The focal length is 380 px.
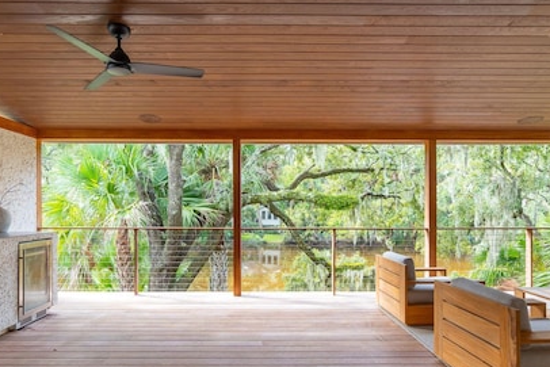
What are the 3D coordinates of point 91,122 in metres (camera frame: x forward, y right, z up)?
(4.81, -2.36, 0.77)

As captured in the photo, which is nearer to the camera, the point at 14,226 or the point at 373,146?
the point at 14,226

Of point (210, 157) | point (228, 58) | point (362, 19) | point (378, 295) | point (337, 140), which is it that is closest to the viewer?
point (362, 19)

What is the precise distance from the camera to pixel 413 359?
282 centimetres

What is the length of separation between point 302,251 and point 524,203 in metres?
4.45

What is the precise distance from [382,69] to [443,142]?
206 cm

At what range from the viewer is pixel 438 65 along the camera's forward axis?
3.64 meters

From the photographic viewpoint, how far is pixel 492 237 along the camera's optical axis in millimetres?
6946

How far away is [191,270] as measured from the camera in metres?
7.09

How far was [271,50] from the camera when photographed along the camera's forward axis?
3.40 meters

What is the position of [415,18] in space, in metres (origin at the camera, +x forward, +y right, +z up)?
(2.99, 1.06, 1.24)

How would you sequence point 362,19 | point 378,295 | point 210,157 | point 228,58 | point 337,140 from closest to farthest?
point 362,19
point 228,58
point 378,295
point 337,140
point 210,157

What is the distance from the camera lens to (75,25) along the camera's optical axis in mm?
2973

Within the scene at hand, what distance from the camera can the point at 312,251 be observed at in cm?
747

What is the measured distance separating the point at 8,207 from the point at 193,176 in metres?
3.23

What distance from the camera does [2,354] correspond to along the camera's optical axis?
2846 mm

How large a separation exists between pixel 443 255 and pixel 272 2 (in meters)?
6.29

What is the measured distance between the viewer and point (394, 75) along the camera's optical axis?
379 centimetres

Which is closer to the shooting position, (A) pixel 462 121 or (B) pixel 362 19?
(B) pixel 362 19

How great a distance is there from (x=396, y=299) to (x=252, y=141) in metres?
2.67

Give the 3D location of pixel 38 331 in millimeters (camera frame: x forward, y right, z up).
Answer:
(3407, -2246, -1404)

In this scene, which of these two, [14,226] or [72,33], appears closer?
[72,33]

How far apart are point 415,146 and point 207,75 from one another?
5121 mm
